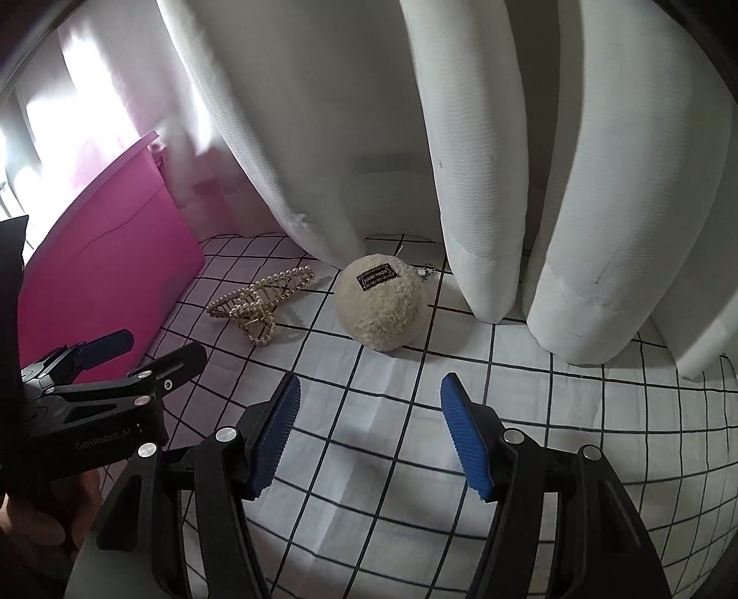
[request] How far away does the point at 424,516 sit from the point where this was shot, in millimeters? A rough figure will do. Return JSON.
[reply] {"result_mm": 135}
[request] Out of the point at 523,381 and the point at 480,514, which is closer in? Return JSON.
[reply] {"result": "point at 480,514"}
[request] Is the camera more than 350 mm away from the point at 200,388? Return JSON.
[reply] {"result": false}
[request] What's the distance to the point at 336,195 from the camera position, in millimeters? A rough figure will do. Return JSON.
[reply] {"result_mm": 213}
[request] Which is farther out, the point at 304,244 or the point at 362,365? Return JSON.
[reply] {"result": "point at 304,244"}
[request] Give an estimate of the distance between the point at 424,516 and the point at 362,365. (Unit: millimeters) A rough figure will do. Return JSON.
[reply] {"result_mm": 114}
